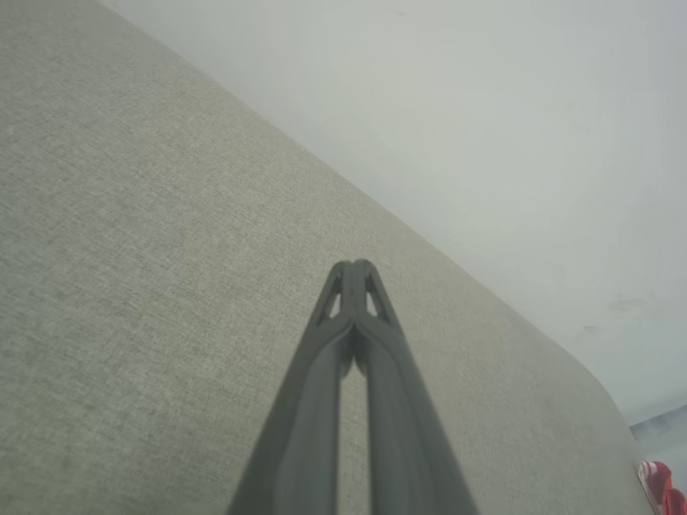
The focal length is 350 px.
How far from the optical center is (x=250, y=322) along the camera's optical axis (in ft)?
0.703

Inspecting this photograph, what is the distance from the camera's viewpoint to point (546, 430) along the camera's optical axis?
33.2 centimetres

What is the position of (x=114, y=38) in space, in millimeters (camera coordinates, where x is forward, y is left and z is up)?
(323, 214, 204)

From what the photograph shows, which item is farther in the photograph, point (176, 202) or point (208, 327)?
point (176, 202)

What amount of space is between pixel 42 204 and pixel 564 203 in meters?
0.705

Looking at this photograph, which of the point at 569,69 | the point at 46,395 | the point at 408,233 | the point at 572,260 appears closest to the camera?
the point at 46,395

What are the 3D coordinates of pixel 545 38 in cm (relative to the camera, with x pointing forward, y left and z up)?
(46.4, -28.8, 31.3)

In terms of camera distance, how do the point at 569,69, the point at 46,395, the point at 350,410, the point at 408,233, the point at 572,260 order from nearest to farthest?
the point at 46,395, the point at 350,410, the point at 408,233, the point at 569,69, the point at 572,260

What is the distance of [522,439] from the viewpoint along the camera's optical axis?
0.987 feet

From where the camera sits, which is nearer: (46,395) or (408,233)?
(46,395)

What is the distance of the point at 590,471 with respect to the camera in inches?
13.21

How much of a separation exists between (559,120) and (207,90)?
513mm

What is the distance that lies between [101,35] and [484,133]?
0.509 m

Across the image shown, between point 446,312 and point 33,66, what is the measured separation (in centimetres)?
38.7

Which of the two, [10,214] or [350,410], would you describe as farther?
[350,410]

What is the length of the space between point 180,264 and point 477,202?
1.806 ft

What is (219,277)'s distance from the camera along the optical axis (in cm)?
22.1

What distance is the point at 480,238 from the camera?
673 mm

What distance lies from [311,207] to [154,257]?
158 mm

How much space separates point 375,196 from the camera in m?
0.644

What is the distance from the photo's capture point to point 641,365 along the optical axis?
840mm

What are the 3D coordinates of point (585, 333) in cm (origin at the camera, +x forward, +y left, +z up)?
(79.4, -57.3, -18.1)

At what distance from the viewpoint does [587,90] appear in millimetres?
495
